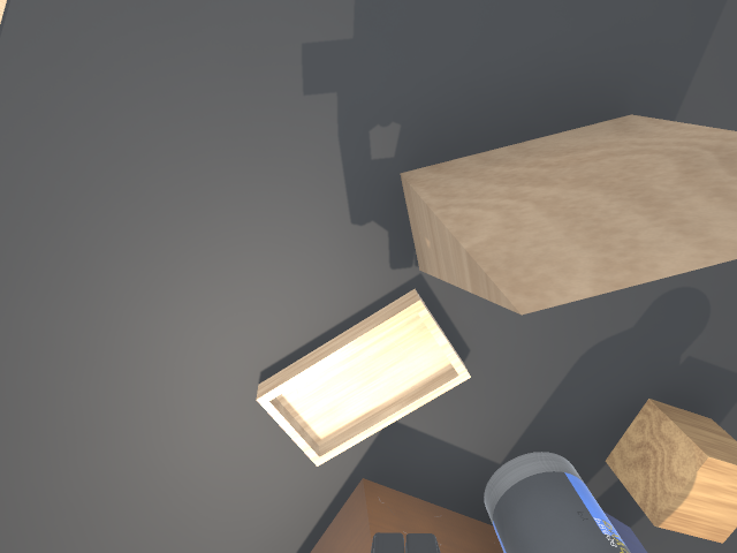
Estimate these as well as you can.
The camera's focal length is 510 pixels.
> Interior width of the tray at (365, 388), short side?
41 mm.
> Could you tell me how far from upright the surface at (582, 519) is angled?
0°.
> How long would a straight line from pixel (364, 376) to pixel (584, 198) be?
141 mm.
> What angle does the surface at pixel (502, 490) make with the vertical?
1°.
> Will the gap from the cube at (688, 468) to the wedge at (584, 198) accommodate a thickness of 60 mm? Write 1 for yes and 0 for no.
1
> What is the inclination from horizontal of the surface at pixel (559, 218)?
90°.
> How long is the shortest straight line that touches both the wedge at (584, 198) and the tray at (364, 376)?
9 mm.
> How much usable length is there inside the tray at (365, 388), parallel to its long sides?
80 mm.
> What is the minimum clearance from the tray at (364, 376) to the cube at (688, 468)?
109 mm.
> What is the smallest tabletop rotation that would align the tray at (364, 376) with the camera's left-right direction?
32°.
